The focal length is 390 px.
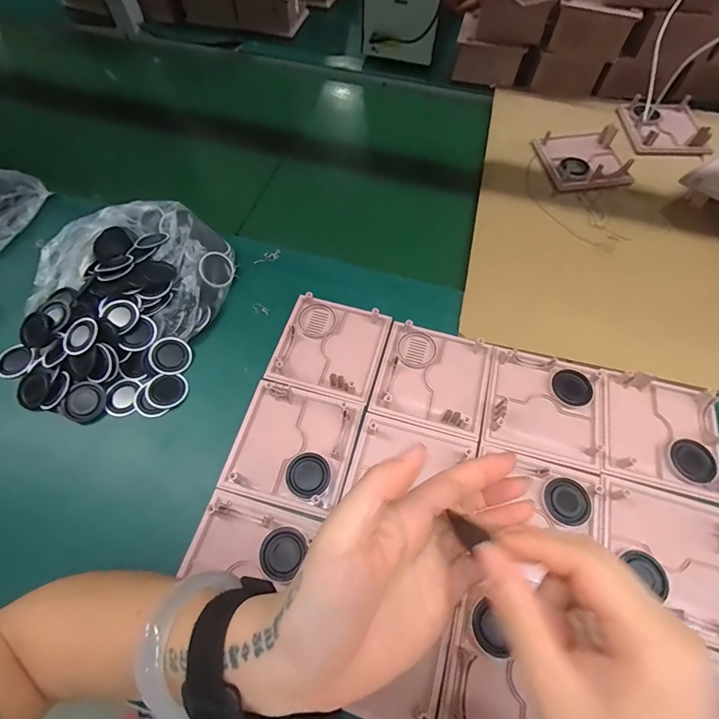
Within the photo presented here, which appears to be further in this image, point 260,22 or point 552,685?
point 260,22

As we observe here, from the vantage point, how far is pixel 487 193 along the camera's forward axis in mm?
531

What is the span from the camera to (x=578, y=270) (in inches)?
17.99

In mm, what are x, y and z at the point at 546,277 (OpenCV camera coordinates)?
(217, -95, 454)

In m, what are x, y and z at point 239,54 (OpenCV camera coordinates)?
(-0.219, -0.557, 0.712)

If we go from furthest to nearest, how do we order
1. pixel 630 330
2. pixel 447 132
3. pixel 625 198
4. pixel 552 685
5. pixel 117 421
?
pixel 447 132
pixel 625 198
pixel 630 330
pixel 117 421
pixel 552 685

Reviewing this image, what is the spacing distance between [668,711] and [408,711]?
0.20 m

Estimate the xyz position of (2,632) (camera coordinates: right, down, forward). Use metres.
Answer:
(-0.212, 0.162, 0.232)

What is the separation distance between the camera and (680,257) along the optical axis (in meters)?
0.47

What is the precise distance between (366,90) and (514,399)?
61.1 centimetres

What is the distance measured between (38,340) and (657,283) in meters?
0.69

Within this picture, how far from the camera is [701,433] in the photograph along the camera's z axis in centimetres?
36.7

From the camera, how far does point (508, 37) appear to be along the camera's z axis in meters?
0.59

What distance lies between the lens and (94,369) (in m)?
0.39

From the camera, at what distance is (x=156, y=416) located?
0.38 meters

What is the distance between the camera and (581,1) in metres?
0.55

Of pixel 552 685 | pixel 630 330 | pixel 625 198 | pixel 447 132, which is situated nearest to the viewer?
pixel 552 685

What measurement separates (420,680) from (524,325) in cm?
34.0

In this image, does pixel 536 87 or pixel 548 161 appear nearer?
pixel 548 161

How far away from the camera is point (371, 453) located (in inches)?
14.20

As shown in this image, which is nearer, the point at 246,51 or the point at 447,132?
the point at 447,132

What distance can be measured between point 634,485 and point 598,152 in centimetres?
46.2

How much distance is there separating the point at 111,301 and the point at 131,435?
142 mm
